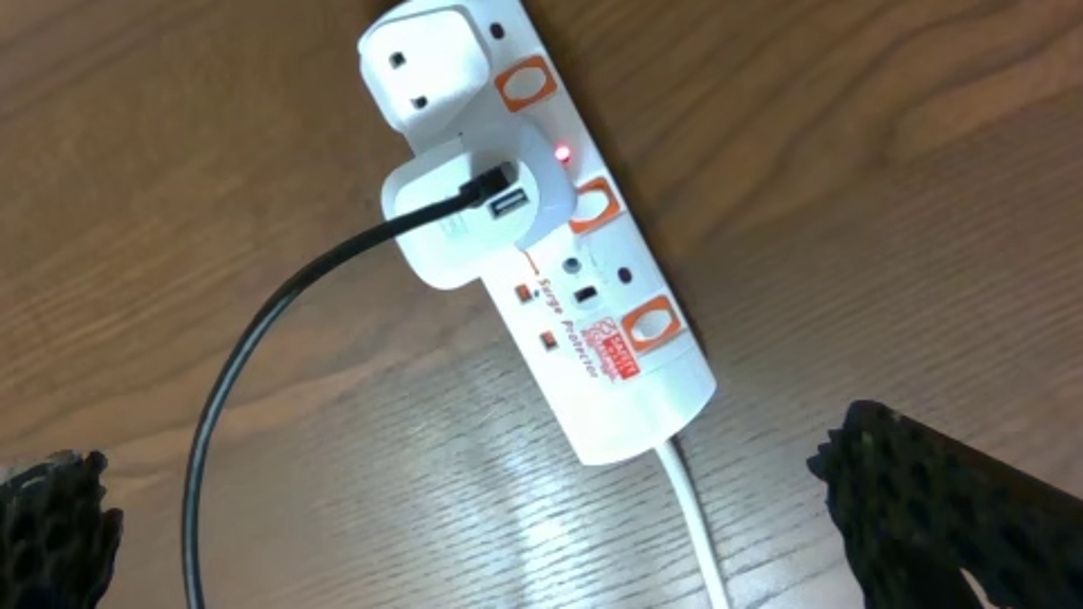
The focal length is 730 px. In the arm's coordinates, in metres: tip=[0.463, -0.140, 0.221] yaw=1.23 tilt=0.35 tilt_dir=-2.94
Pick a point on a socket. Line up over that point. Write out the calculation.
Socket: at (558, 248)
Spot straight below the gripper: (529, 254)
Gap right in the image ≈ 0.010 m
Gap up in the image ≈ -0.002 m
Image right, in the arm's axes = (cos(yaw), sin(yaw)) = (cos(1.23), sin(1.23)) = (0.334, 0.942)
Image up, in the arm's axes = (-sin(yaw), cos(yaw)) = (-0.942, 0.334)
Move = gap right · image right + gap up · image up = 0.010 · (0.334, 0.942) + (-0.002) · (-0.942, 0.334) = (0.005, 0.009) m
Goal = tip + move = (0.463, -0.140) + (0.005, 0.009) = (0.468, -0.131) m
Length of the move = √(0.005² + 0.009²) = 0.010 m
Lined up before the move (within 0.02 m)? 0.010 < 0.02, so yes
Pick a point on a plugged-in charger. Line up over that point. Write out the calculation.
Plugged-in charger: at (441, 228)
Spot straight below the gripper: (529, 254)
Gap right in the image ≈ -0.032 m
Gap up in the image ≈ 0.009 m
Image right, in the arm's axes = (cos(yaw), sin(yaw)) = (cos(1.23), sin(1.23)) = (0.334, 0.942)
Image up, in the arm's axes = (-sin(yaw), cos(yaw)) = (-0.942, 0.334)
Move = gap right · image right + gap up · image up = -0.032 · (0.334, 0.942) + 0.009 · (-0.942, 0.334) = (-0.019, -0.027) m
Goal = tip + move = (0.463, -0.140) + (-0.019, -0.027) = (0.444, -0.167) m
Length of the move = √((-0.019)² + (-0.027)²) = 0.033 m
Lined up before the move (within 0.02 m)? 0.033 ≥ 0.02, so no
